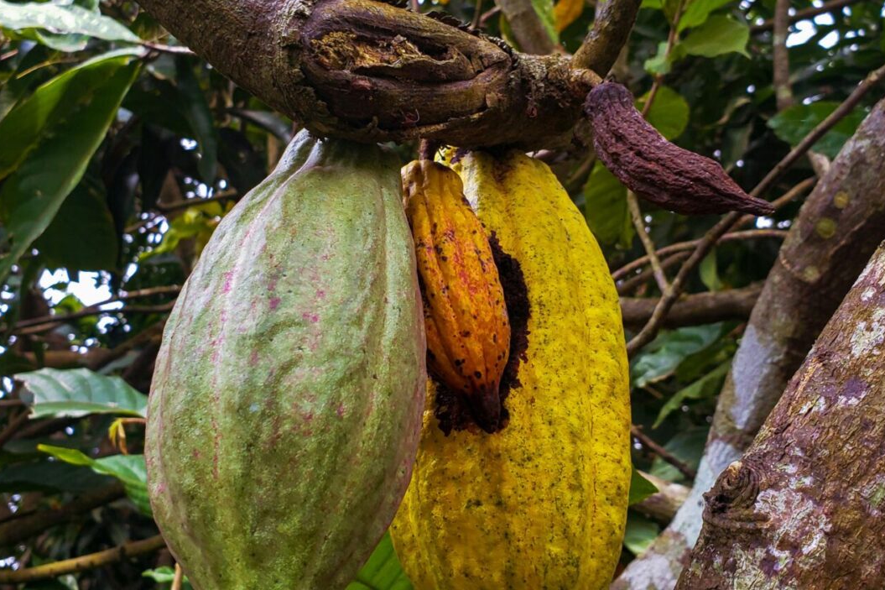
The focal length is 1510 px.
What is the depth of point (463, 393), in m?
0.54
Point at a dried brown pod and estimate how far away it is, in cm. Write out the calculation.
Location: (660, 160)
Endpoints: (584, 107), (769, 213)
Size in the image = √((769 - 584)² + (213 - 107)²) = 213 px
True size ≈ 7.5 cm
Distance = focal length × true size / size in the image = 1510 × 7.5 / 213 = 53.2 cm
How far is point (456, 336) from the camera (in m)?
0.54
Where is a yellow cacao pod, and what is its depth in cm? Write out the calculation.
Location: (457, 292)
Endpoints: (428, 160), (487, 429)
Size in the image = √((487 - 428)² + (429 - 160)²) = 275 px
True size ≈ 9.8 cm
Distance = focal length × true size / size in the image = 1510 × 9.8 / 275 = 53.8 cm
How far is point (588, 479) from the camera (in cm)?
54.0
